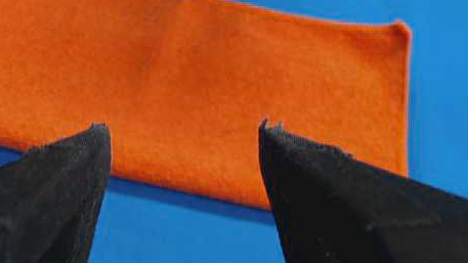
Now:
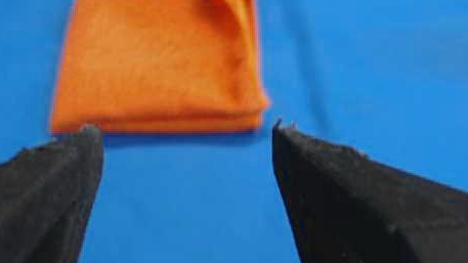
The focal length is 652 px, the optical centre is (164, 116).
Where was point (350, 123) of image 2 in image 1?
hidden
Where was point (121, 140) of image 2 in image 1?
[164, 198]
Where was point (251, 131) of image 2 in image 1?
hidden
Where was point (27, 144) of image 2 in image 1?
hidden
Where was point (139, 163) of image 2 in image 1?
[183, 236]
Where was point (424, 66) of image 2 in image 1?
out of view
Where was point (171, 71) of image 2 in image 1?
[242, 114]
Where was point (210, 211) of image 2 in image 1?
out of view
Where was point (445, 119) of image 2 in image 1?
out of view
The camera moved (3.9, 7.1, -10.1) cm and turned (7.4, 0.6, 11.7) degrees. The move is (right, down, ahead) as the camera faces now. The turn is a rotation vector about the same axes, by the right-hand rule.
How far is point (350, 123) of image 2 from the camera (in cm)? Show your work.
Same point in image 1: hidden, so can't triangulate
Estimated depth ≈ 44.2 cm
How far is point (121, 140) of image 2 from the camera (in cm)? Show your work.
Same point in image 1: (164, 198)
Lens distortion: small
Without the rotation = (164, 198) rotated by (-7.4, -0.6, -11.7) degrees = (183, 284)
Shift in y = 284 - 140 = 144 px
Pixels from centre = 284 - 116 = 168 px
Depth = (focal length * move down - pixels from centre * move ahead) / shift = (652 * 7.1 - 168 * (-10.1)) / 144 = (4629.2 - (-1696.8)) / 144 = 6326 / 144 = 43.9 cm
